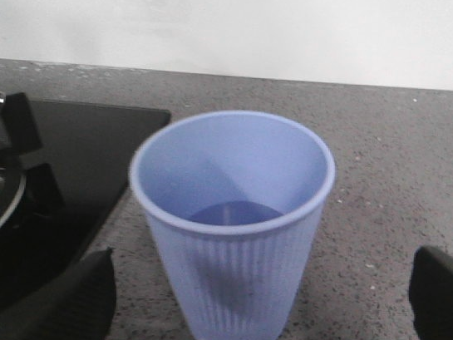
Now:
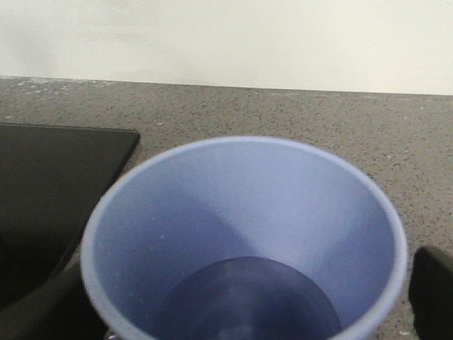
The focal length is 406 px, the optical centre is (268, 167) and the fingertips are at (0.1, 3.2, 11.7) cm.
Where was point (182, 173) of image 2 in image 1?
[199, 135]
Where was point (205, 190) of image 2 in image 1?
[215, 150]
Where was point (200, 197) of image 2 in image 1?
[210, 154]
